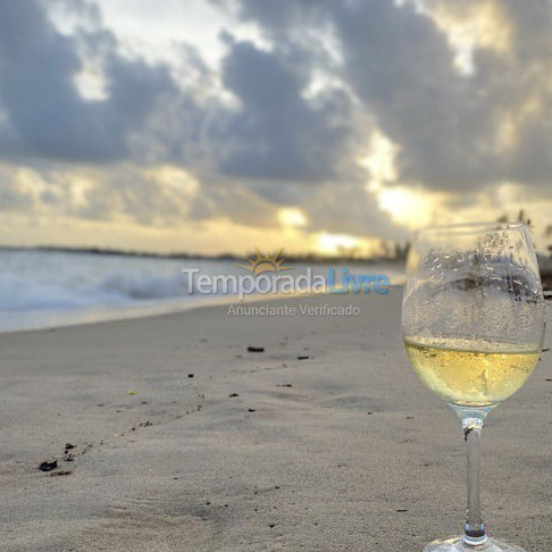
**Question:** Work out how far the wine glass at (474, 360) is from the glass stem at (473, 482). Measure in meters. Roughly is fine.
**Answer:** around 0.08 m

**Question:** From where this photo was taken, how far away is the glass stem, in meters? Roughly is fine.
**Answer:** around 0.52 m

**Question:** How long is the glass stem in actual size, in meters? Roughly is fine.
**Answer:** around 0.07 m

